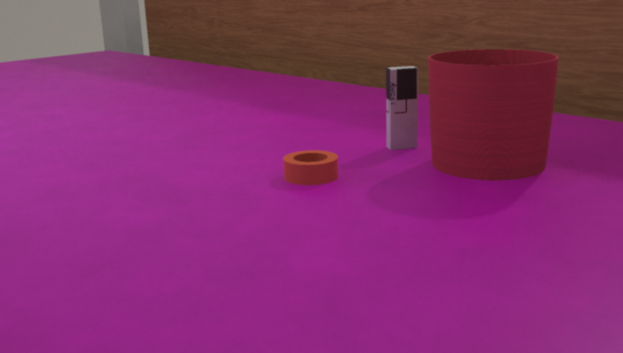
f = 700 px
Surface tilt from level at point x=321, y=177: 90 deg
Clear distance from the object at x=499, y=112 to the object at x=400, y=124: 3.2 cm
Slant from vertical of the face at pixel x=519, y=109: 2 deg
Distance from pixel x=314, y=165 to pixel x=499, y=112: 16.6 cm
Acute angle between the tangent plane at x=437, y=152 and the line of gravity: 4 deg
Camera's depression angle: 17 deg
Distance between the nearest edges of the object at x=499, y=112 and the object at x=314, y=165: 9.2 cm
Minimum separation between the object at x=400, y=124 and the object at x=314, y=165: 9.4 cm
